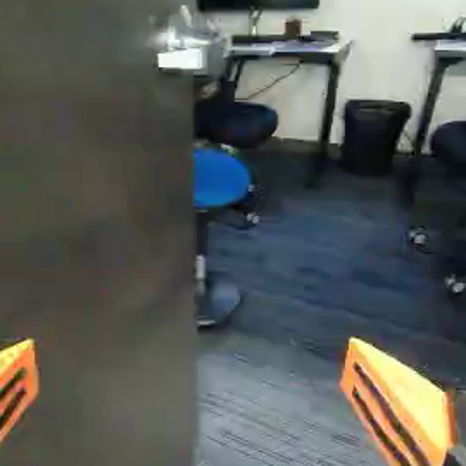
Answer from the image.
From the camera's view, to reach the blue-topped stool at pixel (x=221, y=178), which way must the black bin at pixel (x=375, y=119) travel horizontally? left
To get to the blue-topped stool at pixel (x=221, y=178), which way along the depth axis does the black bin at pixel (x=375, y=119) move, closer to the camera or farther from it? closer
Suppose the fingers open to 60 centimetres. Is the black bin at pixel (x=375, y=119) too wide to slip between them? no
